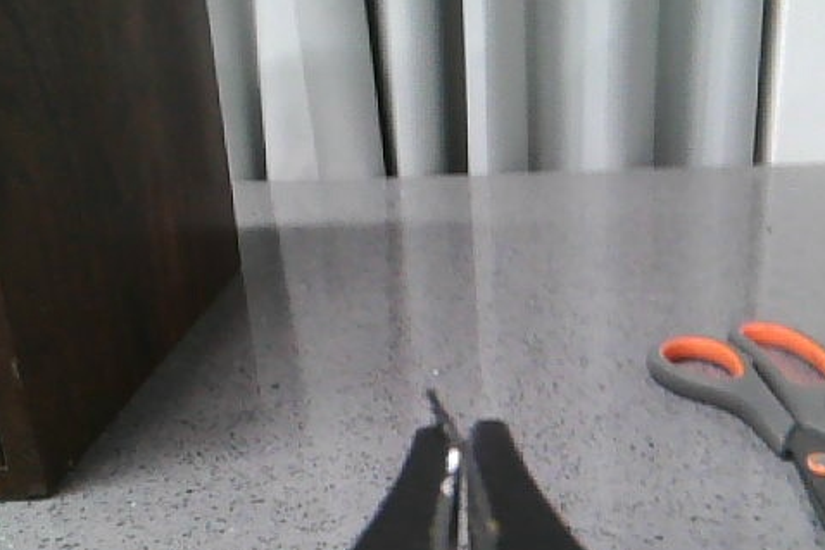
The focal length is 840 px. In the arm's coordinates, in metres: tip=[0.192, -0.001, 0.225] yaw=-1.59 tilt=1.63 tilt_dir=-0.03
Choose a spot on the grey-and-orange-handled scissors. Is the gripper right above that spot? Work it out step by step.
Grey-and-orange-handled scissors: at (789, 411)
Going straight down, the gripper lands: below the image
Offset right in the image ≈ 0.121 m
Offset up in the image ≈ 0.193 m
Image right, in the arm's axes = (cos(yaw), sin(yaw)) = (cos(-1.59), sin(-1.59)) = (-0.019, -1.000)
Image up, in the arm's axes = (-sin(yaw), cos(yaw)) = (1.000, -0.019)
Move = offset right · image right + offset up · image up = 0.121 · (-0.019, -1.000) + 0.193 · (1.000, -0.019) = (0.191, -0.125) m
New position = tip + move = (0.192, -0.001) + (0.191, -0.125) = (0.383, -0.126) m
Distance to move = √(0.191² + (-0.125)²) = 0.228 m
Lined up (within 0.02 m)? 0.228 ≥ 0.02, so no
